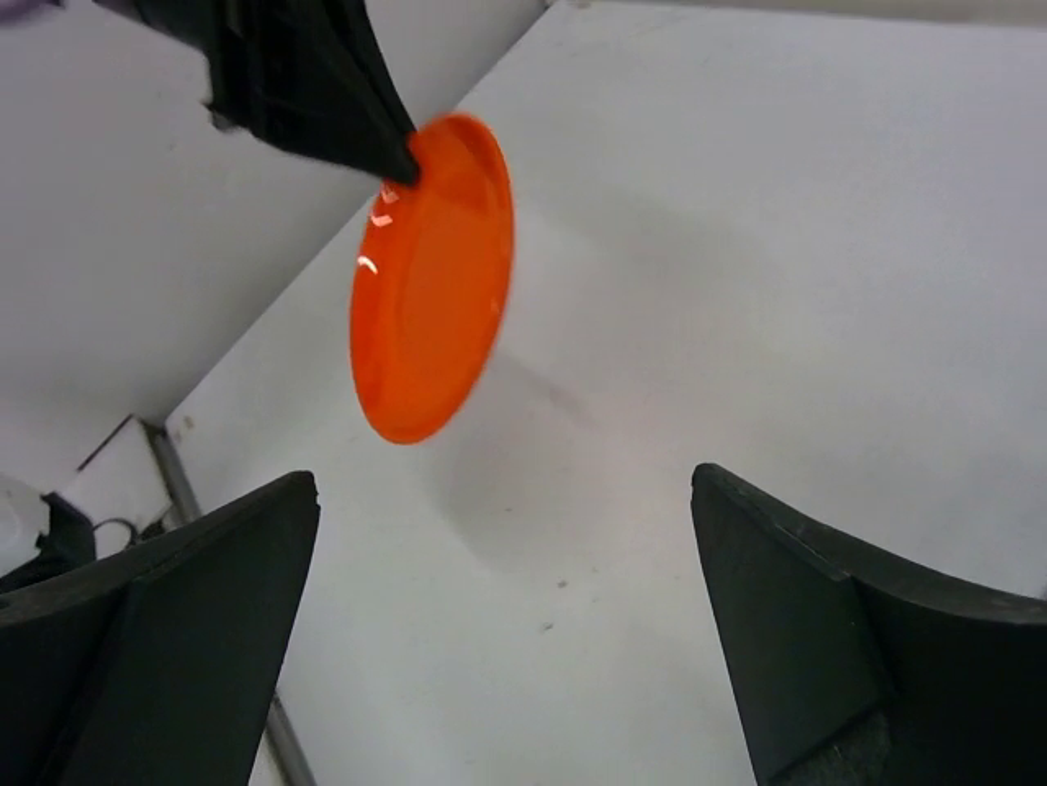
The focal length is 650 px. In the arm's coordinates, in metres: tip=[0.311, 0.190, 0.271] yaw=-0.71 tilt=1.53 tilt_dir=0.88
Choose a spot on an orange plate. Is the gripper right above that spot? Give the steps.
Orange plate: at (434, 262)
Where the gripper would land: (736, 696)
Error right in the image ~ -0.069 m
Error up in the image ~ 0.165 m
Image right, in the arm's axes = (cos(yaw), sin(yaw)) = (cos(-0.71), sin(-0.71)) = (0.758, -0.652)
Image up, in the arm's axes = (-sin(yaw), cos(yaw)) = (0.652, 0.758)
Move = error right * image right + error up * image up = -0.069 * (0.758, -0.652) + 0.165 * (0.652, 0.758) = (0.055, 0.170) m
Goal = tip + move = (0.311, 0.190) + (0.055, 0.170) = (0.366, 0.360) m
Distance to move = sqrt(0.055**2 + 0.170**2) = 0.179 m
Lined up (within 0.02 m)? 0.179 >= 0.02, so no
